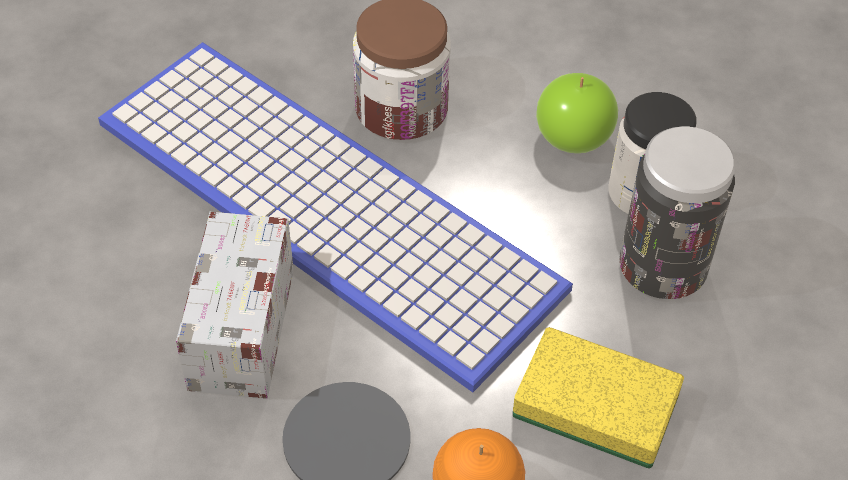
dist the keyboard at pixel (342, 213) to pixel (315, 191):
3.4cm.
estimated depth of pixel (439, 56):
116.1cm.
depth gap pixel (504, 146) vs the sponge at pixel (598, 397):
19.6cm.
